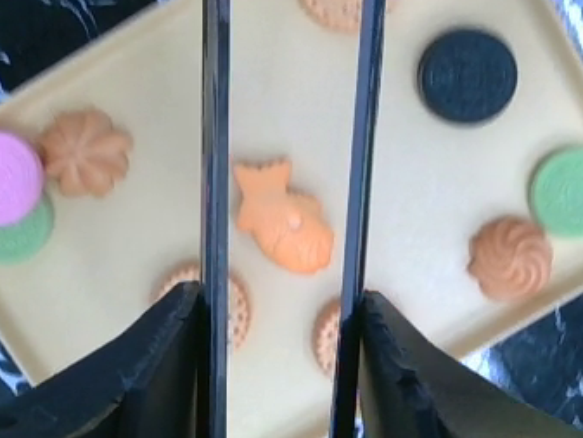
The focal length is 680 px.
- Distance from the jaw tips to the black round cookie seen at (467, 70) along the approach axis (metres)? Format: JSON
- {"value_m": 0.175}
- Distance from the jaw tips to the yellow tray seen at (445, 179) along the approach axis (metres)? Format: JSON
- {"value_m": 0.148}
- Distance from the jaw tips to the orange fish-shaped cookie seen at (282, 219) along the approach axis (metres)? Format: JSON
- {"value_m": 0.123}
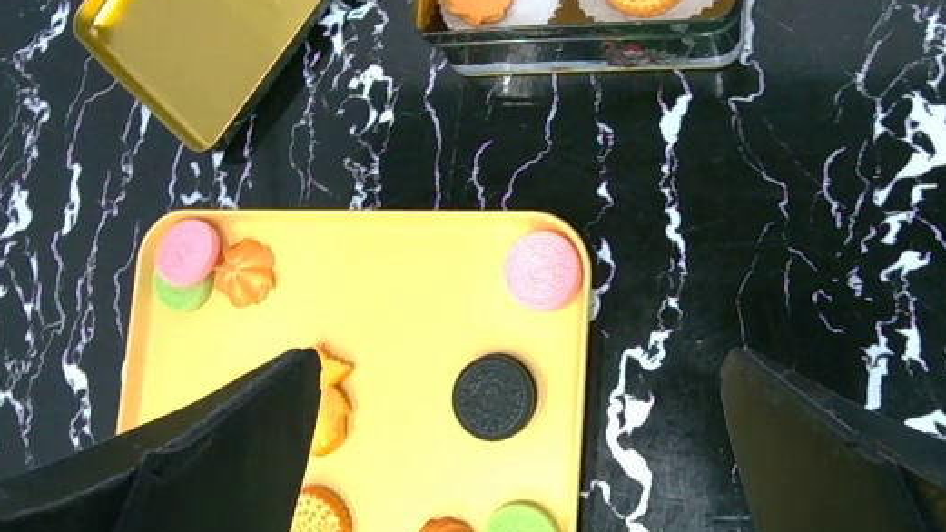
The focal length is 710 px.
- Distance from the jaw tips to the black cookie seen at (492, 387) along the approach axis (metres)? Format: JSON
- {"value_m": 0.118}
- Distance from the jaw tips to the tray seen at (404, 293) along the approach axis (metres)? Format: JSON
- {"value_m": 0.179}
